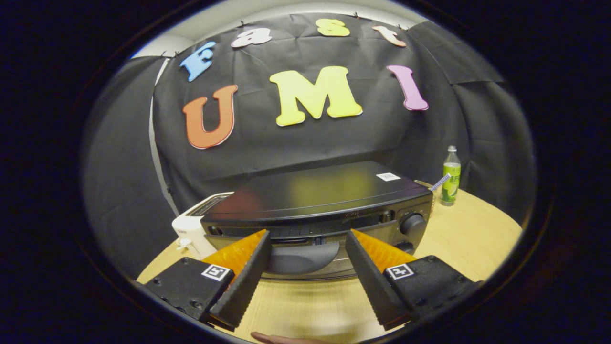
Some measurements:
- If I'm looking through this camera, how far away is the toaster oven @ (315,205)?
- 6.9 in
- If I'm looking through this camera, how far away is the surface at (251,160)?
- 22.1 in
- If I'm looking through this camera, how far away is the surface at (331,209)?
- 6.3 in
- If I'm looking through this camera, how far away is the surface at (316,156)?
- 21.7 in
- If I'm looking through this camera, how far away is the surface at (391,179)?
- 8.3 in
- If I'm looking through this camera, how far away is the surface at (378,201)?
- 6.1 in
